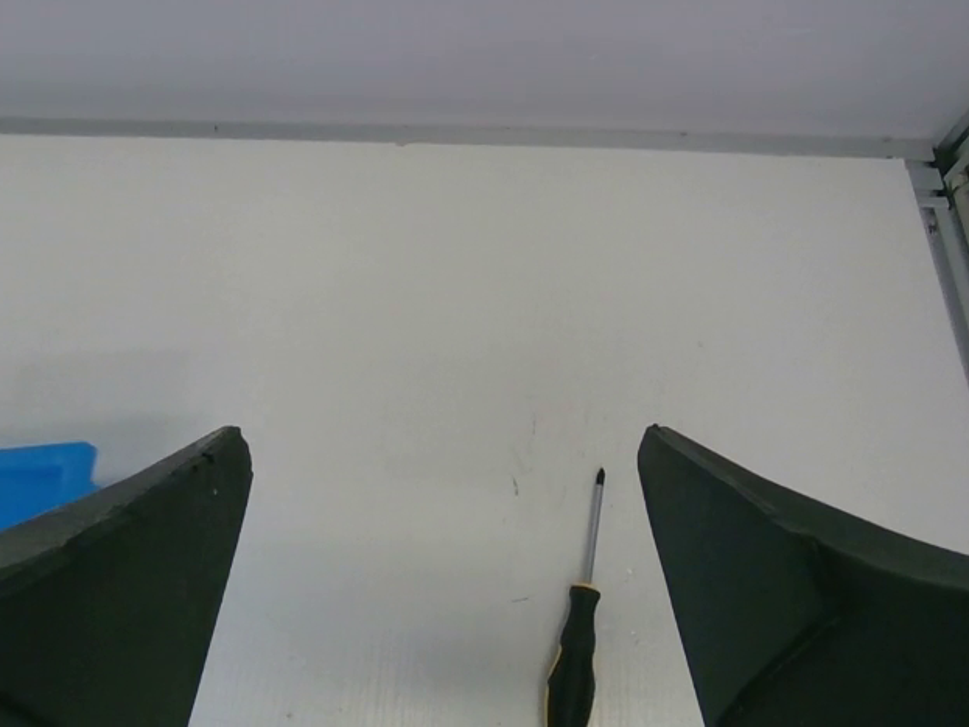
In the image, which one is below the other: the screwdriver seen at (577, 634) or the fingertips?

The screwdriver seen at (577, 634) appears below the fingertips in the image.

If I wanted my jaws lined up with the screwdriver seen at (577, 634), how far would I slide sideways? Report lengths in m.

Should be 0.070 m to the right.

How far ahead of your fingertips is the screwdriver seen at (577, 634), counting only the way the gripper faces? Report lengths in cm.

The screwdriver seen at (577, 634) is 3.4 cm ahead.

